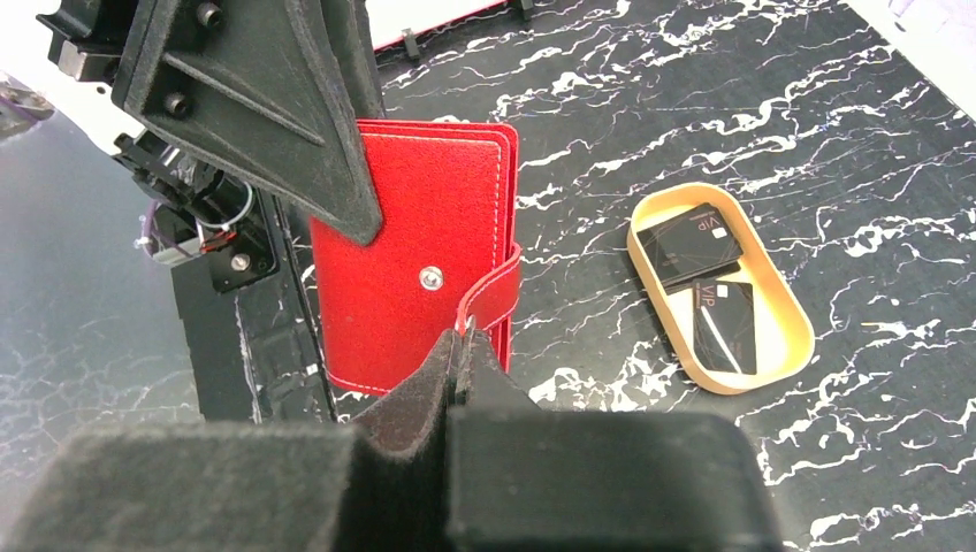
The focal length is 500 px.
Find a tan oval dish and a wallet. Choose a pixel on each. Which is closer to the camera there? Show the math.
Tan oval dish: pixel (784, 330), depth ≈ 43.3 cm
Wallet: pixel (414, 284), depth ≈ 17.9 cm
Comparison: 17.9 < 43.3
Closer: wallet
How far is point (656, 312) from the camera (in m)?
0.454
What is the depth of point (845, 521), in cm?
38.3
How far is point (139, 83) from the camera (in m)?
0.143
